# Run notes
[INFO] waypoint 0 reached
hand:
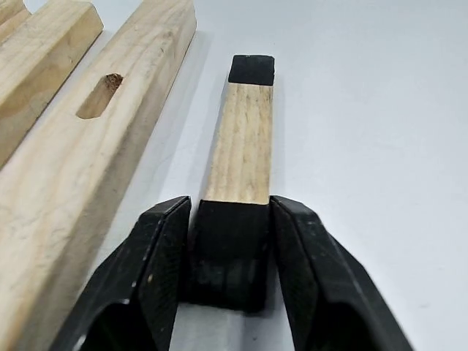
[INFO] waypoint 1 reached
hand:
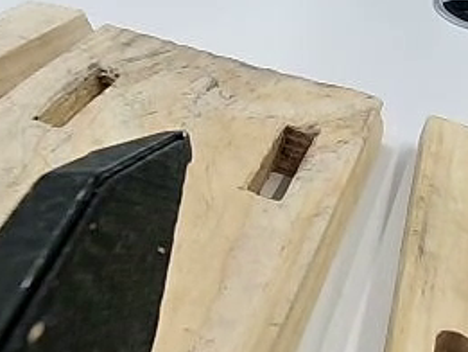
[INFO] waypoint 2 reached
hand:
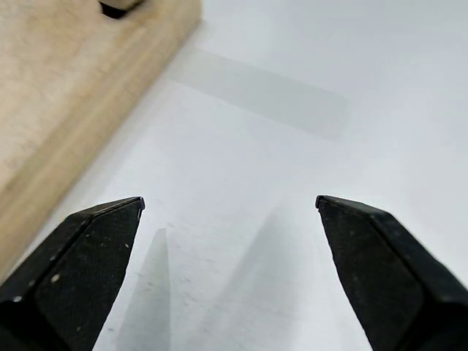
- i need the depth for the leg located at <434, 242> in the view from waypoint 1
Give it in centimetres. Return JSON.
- {"estimate_cm": 17.3}
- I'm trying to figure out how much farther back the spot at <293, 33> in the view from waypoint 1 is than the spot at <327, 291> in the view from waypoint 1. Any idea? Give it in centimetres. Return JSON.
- {"estimate_cm": 11.7}
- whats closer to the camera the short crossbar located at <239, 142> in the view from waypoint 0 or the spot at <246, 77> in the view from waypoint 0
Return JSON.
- {"estimate": "short crossbar located at <239, 142> in the view from waypoint 0"}
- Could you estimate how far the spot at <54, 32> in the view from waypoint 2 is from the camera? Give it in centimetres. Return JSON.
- {"estimate_cm": 12.7}
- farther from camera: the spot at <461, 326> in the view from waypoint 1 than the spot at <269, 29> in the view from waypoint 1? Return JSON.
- {"estimate": false}
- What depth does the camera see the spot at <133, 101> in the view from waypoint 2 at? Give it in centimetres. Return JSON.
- {"estimate_cm": 14.2}
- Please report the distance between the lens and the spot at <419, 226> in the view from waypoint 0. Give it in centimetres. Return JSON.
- {"estimate_cm": 9.7}
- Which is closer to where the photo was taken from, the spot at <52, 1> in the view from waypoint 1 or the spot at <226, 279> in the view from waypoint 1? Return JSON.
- {"estimate": "spot at <226, 279> in the view from waypoint 1"}
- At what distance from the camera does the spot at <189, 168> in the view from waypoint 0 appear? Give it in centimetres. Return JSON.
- {"estimate_cm": 11.5}
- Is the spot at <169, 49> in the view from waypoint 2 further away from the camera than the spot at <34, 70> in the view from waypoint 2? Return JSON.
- {"estimate": true}
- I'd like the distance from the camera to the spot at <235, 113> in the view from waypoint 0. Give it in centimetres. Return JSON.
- {"estimate_cm": 11.6}
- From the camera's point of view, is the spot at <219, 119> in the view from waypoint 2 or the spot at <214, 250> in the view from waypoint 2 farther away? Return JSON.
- {"estimate": "spot at <219, 119> in the view from waypoint 2"}
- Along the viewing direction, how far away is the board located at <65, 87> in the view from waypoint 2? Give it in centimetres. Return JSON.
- {"estimate_cm": 11.1}
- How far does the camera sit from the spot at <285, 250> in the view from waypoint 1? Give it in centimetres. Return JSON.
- {"estimate_cm": 17.2}
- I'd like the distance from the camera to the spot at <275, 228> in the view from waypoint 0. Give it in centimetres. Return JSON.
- {"estimate_cm": 8.5}
